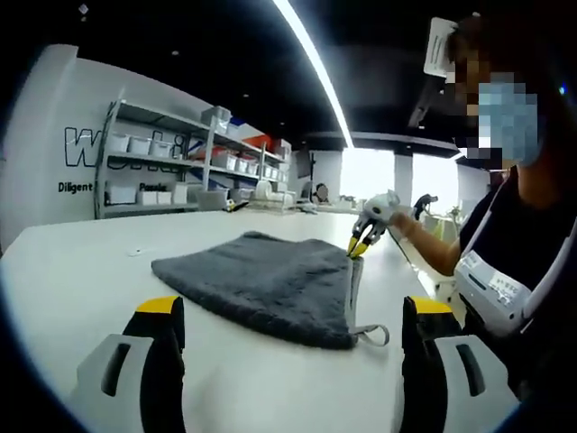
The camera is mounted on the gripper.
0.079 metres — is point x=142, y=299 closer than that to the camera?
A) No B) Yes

A)

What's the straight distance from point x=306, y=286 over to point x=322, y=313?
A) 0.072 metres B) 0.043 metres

A)

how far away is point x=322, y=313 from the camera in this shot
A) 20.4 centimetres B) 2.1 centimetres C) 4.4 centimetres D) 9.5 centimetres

A)

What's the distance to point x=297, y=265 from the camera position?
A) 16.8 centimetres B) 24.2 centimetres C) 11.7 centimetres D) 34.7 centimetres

D)

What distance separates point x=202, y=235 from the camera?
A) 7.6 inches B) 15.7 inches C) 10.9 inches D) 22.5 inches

D)

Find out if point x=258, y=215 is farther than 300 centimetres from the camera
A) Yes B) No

B)

